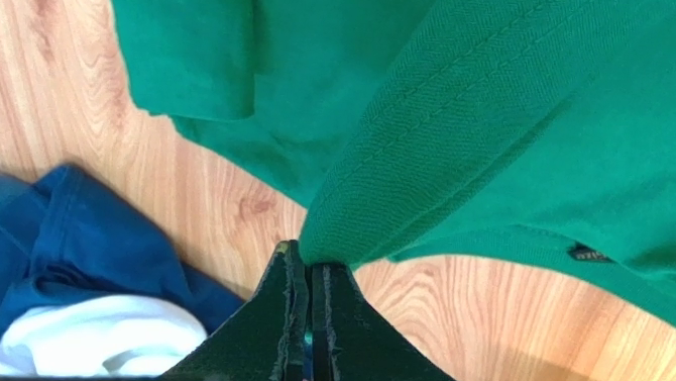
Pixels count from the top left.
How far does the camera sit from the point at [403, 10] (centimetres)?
Roughly 21.4 centimetres from the viewpoint.
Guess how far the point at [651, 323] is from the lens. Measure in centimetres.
The point at [651, 323] sits about 25.8 centimetres away.
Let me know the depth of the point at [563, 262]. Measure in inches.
About 9.8 inches.
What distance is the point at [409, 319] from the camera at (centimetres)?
That's 31.2 centimetres.
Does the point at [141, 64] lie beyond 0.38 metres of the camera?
No
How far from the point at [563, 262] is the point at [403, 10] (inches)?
That's roughly 4.4 inches.
